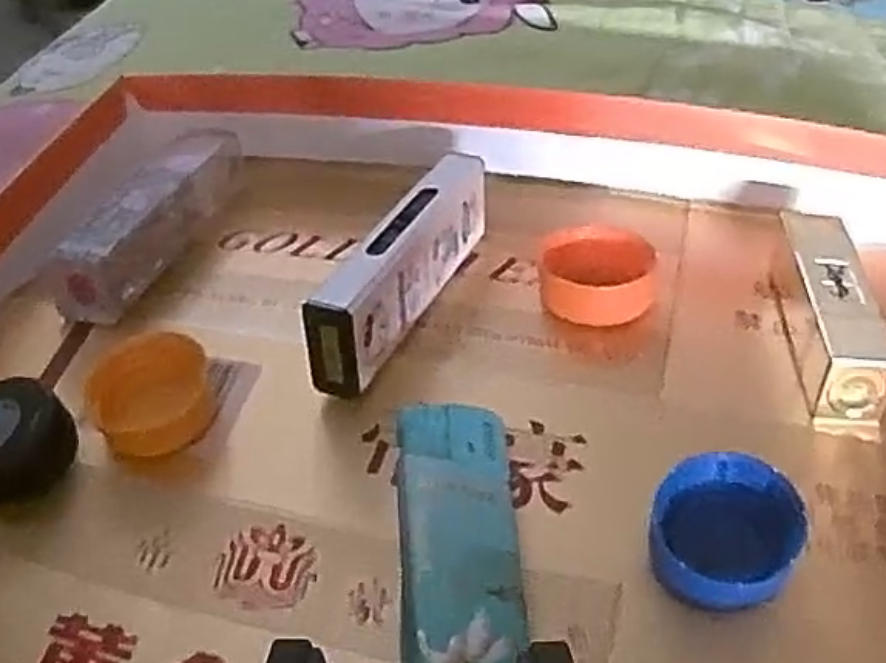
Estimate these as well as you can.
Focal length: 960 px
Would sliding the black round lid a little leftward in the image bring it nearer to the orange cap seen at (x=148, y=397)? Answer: no
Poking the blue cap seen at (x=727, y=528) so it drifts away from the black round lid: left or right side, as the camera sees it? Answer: left
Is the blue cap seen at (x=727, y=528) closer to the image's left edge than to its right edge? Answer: no
